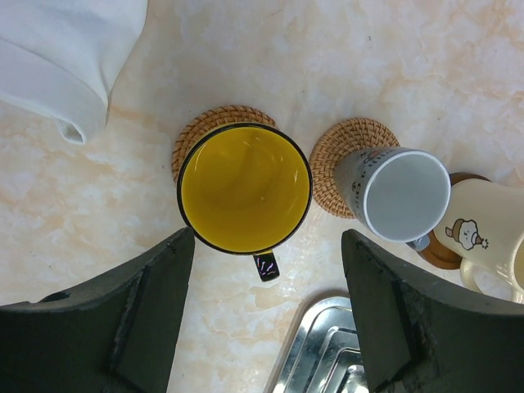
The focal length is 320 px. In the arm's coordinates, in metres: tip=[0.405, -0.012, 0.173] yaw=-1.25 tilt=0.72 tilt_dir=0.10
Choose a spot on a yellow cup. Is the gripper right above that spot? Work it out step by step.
Yellow cup: pixel (244, 183)
Spot straight below the gripper: (240, 191)
Error right in the image ≈ 0.004 m
Error up in the image ≈ 0.007 m
Image right, in the arm's axes = (cos(yaw), sin(yaw)) = (cos(-1.25), sin(-1.25)) = (0.315, -0.949)
Image up, in the arm's axes = (-sin(yaw), cos(yaw)) = (0.949, 0.315)
Move = error right × image right + error up × image up = 0.004 × (0.315, -0.949) + 0.007 × (0.949, 0.315) = (0.008, -0.002) m
Goal = tip + move = (0.405, -0.012) + (0.008, -0.002) = (0.413, -0.014) m
Length of the move = √(0.008² + (-0.002)²) = 0.008 m
Lined up (within 0.02 m)? 0.008 < 0.02, so yes
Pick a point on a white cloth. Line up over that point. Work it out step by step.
White cloth: pixel (66, 48)
Spot straight below the gripper: (240, 191)
Error right in the image ≈ -0.126 m
Error up in the image ≈ 0.112 m
Image right, in the arm's axes = (cos(yaw), sin(yaw)) = (cos(-1.25), sin(-1.25)) = (0.315, -0.949)
Image up, in the arm's axes = (-sin(yaw), cos(yaw)) = (0.949, 0.315)
Move = error right × image right + error up × image up = -0.126 × (0.315, -0.949) + 0.112 × (0.949, 0.315) = (0.067, 0.155) m
Goal = tip + move = (0.405, -0.012) + (0.067, 0.155) = (0.472, 0.143) m
Length of the move = √(0.067² + 0.155²) = 0.169 m
Lined up before moving (within 0.02 m)? 0.169 ≥ 0.02, so no
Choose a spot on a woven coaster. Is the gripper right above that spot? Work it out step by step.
Woven coaster: pixel (350, 135)
Spot straight below the gripper: (240, 191)
Error right in the image ≈ 0.106 m
Error up in the image ≈ 0.049 m
Image right, in the arm's axes = (cos(yaw), sin(yaw)) = (cos(-1.25), sin(-1.25)) = (0.315, -0.949)
Image up, in the arm's axes = (-sin(yaw), cos(yaw)) = (0.949, 0.315)
Move = error right × image right + error up × image up = 0.106 × (0.315, -0.949) + 0.049 × (0.949, 0.315) = (0.080, -0.085) m
Goal = tip + move = (0.405, -0.012) + (0.080, -0.085) = (0.485, -0.097) m
Length of the move = √(0.080² + (-0.085)²) = 0.117 m
Lined up (within 0.02 m)? 0.117 ≥ 0.02, so no
